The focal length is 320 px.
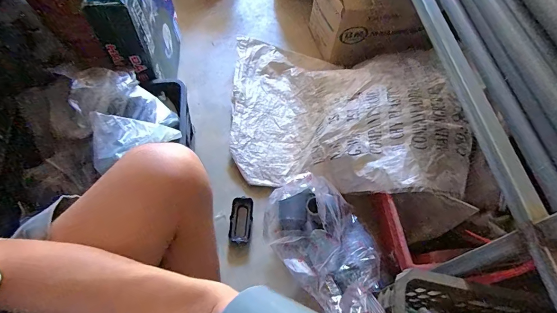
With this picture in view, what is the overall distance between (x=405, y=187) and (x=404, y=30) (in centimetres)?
58.9

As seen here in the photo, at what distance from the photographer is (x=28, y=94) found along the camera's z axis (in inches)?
24.74

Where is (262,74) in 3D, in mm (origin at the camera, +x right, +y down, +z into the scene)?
(-53, -264, 1020)

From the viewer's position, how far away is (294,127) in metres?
0.93

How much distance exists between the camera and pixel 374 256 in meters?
0.60

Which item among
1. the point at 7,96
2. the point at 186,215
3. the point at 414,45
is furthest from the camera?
the point at 414,45

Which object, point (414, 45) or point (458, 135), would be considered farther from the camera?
point (414, 45)

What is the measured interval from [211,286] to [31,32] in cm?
63.0

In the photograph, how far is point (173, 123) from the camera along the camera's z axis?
27.57 inches

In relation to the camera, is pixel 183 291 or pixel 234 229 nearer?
pixel 183 291

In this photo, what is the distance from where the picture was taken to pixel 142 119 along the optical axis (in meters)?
0.66

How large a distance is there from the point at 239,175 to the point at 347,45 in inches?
21.50

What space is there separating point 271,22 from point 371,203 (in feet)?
2.58

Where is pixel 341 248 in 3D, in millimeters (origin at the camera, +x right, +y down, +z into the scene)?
(126, 185, 630)

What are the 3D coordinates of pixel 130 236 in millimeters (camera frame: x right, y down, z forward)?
(-190, 103, 404)

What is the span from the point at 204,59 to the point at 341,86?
49.7 cm

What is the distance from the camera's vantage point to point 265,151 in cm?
86.4

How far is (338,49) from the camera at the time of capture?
1.02 metres

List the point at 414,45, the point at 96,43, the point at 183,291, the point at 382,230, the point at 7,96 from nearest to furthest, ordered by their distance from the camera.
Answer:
the point at 183,291 → the point at 7,96 → the point at 96,43 → the point at 382,230 → the point at 414,45

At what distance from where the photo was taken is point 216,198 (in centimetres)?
80.4

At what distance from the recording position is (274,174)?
0.83 meters

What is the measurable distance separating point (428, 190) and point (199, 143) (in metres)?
0.59

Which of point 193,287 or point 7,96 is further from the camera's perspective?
point 7,96
